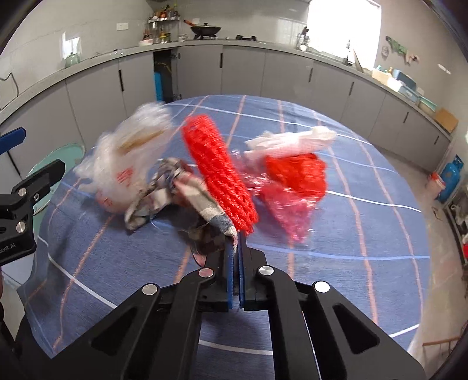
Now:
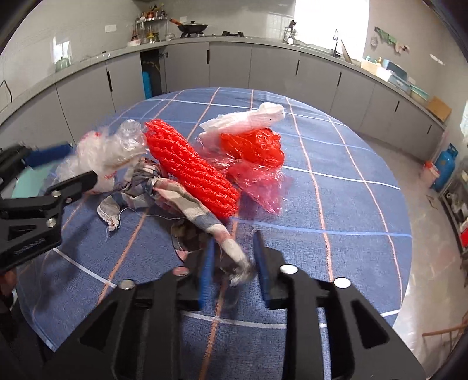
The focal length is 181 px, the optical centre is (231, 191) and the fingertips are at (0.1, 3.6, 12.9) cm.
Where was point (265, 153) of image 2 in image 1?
[310, 185]
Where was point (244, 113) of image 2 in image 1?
[294, 135]
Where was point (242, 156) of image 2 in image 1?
[285, 183]
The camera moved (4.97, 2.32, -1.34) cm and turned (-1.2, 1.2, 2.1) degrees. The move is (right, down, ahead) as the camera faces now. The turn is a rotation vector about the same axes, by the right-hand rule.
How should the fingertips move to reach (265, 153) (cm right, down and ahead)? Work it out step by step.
Match in image 1: (310, 185)
Lens distortion: too large to triangulate
Depth by eye ≈ 18.3 cm
Right of the camera ≈ 3.5 cm
Down from the camera ≈ -4.0 cm
From the fingertips = (right, down, depth) − fingertips = (3.5, -4.0, 18.3) − (0.1, 3.6, 12.9) = (3.4, -7.6, 5.4) cm
Would closing now pinch that exact spot? no
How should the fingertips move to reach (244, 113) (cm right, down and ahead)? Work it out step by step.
Match in image 1: (294, 135)
Lens distortion: too large to triangulate
Depth by eye ≈ 19.5 cm
Right of the camera ≈ 1.5 cm
Down from the camera ≈ -9.0 cm
From the fingertips = (right, down, depth) − fingertips = (1.5, -9.0, 19.5) − (0.1, 3.6, 12.9) = (1.4, -12.6, 6.6) cm
Would closing now pinch that exact spot? no
